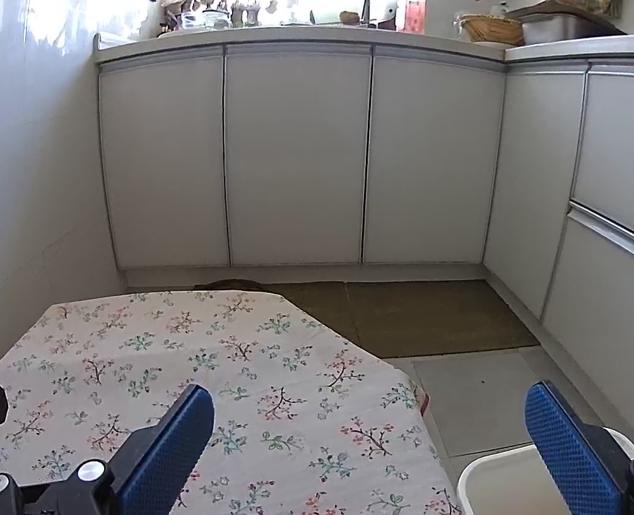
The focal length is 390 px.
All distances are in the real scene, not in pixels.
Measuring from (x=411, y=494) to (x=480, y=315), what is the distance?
861mm

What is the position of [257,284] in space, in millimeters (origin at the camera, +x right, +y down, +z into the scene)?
(-189, 83, 1226)

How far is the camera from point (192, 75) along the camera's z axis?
0.958 m

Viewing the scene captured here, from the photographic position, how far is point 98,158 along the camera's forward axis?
1.018m

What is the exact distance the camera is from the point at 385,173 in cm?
108.5

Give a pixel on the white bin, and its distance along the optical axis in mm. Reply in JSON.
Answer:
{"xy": [498, 485], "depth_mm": 323}

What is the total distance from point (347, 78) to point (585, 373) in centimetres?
95.3

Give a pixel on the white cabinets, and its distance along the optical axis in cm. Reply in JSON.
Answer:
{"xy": [302, 160], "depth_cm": 106.5}

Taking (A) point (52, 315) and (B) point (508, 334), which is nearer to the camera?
(A) point (52, 315)

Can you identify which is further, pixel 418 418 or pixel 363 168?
pixel 363 168

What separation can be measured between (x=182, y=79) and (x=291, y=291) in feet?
2.346

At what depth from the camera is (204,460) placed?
0.333 meters

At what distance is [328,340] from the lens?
51.9 cm

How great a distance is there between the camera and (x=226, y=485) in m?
0.306

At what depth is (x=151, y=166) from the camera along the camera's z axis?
105.1 cm

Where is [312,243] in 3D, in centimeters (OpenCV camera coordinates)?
(-1.4, -4.2, 116.6)

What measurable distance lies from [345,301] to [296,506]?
2.853 feet

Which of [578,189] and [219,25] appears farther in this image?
[219,25]

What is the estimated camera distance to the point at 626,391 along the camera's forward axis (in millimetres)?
521
